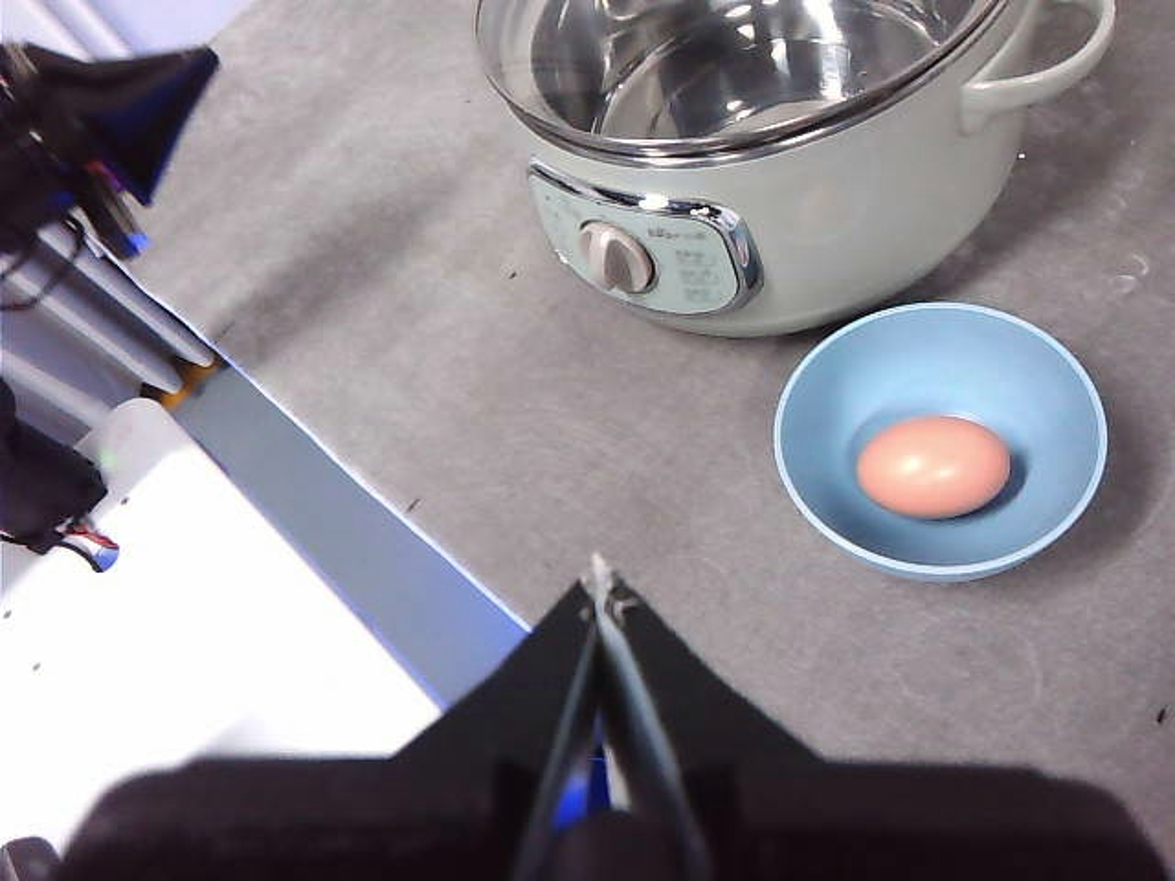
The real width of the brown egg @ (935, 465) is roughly 42 millimeters.
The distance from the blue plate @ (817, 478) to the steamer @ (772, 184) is 125 millimeters.
